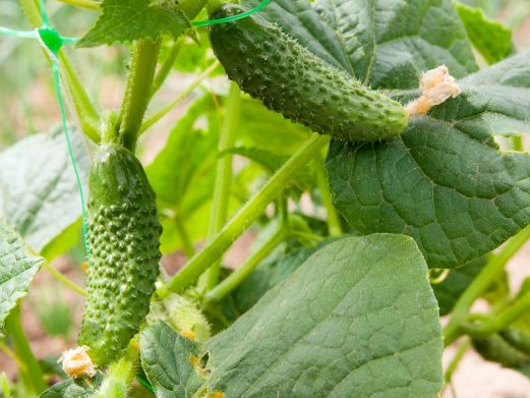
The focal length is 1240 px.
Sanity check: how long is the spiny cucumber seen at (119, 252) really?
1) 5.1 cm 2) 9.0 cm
2
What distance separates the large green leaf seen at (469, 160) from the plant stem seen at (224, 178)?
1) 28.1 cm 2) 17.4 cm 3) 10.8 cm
2
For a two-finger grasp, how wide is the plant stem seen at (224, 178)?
0.8 cm
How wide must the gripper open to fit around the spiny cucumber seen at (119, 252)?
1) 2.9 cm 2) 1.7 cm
1
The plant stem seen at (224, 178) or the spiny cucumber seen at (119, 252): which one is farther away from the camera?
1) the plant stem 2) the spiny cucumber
1
